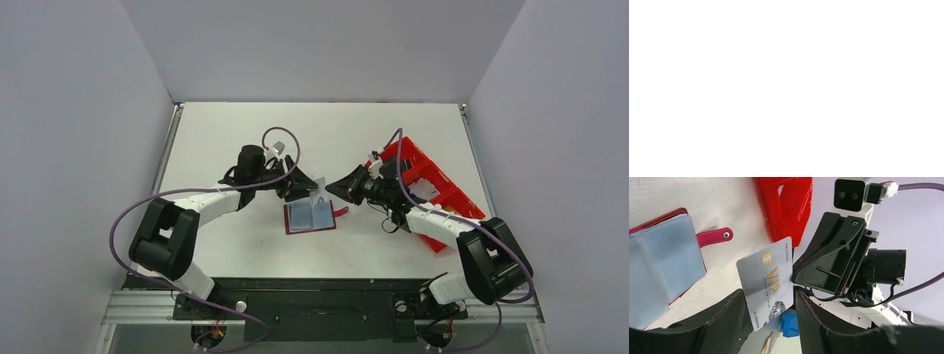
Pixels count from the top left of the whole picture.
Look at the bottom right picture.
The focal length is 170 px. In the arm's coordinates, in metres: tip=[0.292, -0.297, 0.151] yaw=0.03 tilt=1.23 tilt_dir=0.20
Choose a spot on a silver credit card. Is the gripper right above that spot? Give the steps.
Silver credit card: pixel (767, 281)
Spot straight below the gripper: (757, 289)
Gap right in the image ~ 0.009 m
Gap up in the image ~ 0.004 m
Image right, in the arm's axes = (cos(yaw), sin(yaw)) = (cos(0.03), sin(0.03)) = (1.000, 0.030)
Image up, in the arm's axes = (-sin(yaw), cos(yaw)) = (-0.030, 1.000)
Move = gap right * image right + gap up * image up = 0.009 * (1.000, 0.030) + 0.004 * (-0.030, 1.000) = (0.009, 0.004) m
Goal = tip + move = (0.292, -0.297) + (0.009, 0.004) = (0.301, -0.293) m
Distance to move = sqrt(0.009**2 + 0.004**2) = 0.010 m
Lined up (within 0.02 m)? 0.010 < 0.02, so yes
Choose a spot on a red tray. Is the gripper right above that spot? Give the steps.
Red tray: pixel (786, 204)
Spot straight below the gripper: (757, 289)
Gap right in the image ~ 0.348 m
Gap up in the image ~ -0.049 m, ignoring height (the point only appears above the landing spot because of the viewpoint)
Image right, in the arm's axes = (cos(yaw), sin(yaw)) = (cos(0.03), sin(0.03)) = (1.000, 0.030)
Image up, in the arm's axes = (-sin(yaw), cos(yaw)) = (-0.030, 1.000)
Move = gap right * image right + gap up * image up = 0.348 * (1.000, 0.030) + (-0.049) * (-0.030, 1.000) = (0.349, -0.039) m
Goal = tip + move = (0.292, -0.297) + (0.349, -0.039) = (0.641, -0.336) m
Distance to move = sqrt(0.349**2 + (-0.039)**2) = 0.351 m
Lined up (within 0.02 m)? 0.351 >= 0.02, so no
